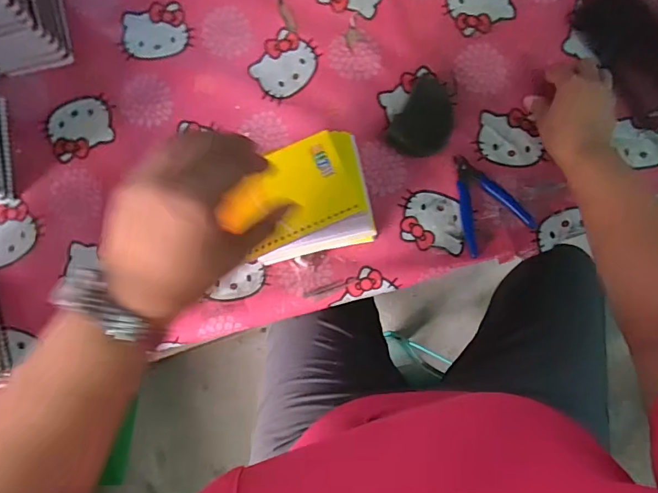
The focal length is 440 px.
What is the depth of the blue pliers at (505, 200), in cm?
51.8
